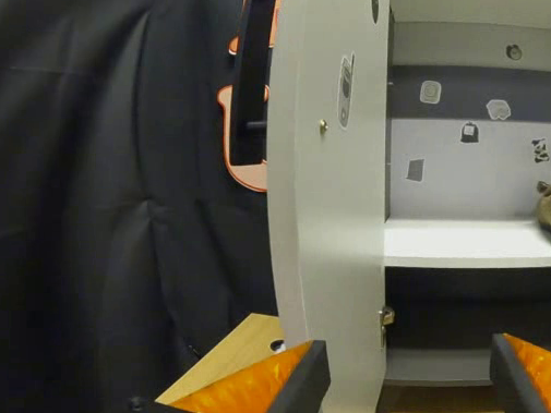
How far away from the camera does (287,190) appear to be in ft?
0.483

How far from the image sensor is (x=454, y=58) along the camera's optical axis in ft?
1.766

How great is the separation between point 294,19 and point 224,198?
81.5 cm

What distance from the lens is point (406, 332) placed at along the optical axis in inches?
19.89

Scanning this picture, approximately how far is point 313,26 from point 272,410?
0.177 meters

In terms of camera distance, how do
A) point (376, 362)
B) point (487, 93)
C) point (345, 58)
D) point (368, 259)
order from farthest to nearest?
point (487, 93)
point (376, 362)
point (368, 259)
point (345, 58)

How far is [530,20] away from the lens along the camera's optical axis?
41.8 cm

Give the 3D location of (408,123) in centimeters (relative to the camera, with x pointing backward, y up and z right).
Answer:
(-60.5, 18.0, 24.5)

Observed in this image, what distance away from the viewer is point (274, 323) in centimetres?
86.2

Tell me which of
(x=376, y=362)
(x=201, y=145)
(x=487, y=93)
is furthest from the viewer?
(x=201, y=145)

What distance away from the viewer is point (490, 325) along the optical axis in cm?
47.0

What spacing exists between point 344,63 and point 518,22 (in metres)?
0.543

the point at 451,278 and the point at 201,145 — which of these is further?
the point at 201,145

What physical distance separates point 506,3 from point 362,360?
2.037 ft

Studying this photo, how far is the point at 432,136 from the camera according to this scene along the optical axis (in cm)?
59.0

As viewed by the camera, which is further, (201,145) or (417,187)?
(201,145)

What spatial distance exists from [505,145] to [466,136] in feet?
0.263

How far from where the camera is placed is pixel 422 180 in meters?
0.616

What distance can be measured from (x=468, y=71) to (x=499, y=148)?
18.3 centimetres

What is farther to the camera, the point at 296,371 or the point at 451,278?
the point at 451,278

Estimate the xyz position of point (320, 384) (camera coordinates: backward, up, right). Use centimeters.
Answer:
(-13.6, -8.9, 1.2)

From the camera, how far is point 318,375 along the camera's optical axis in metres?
0.137

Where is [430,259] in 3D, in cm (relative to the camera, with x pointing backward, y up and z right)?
(-36.9, -7.3, 17.5)
